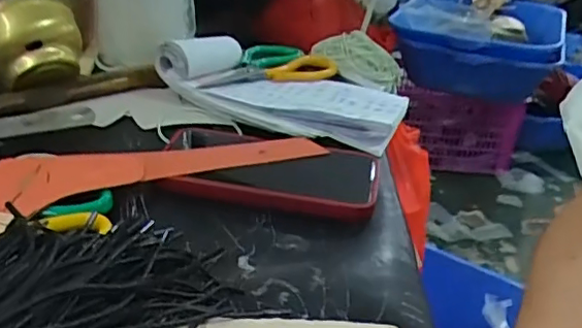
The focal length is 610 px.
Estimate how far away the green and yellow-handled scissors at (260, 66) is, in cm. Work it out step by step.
Opposite edges: (199, 83), (337, 73)
Physical span across the line of sight ≈ 14.2 cm
Span in the image = √((337 - 199)² + (83 - 73)²) = 138 px
Depth = focal length · physical span / span in the image = 610 · 14.2 / 138 = 62.8 cm
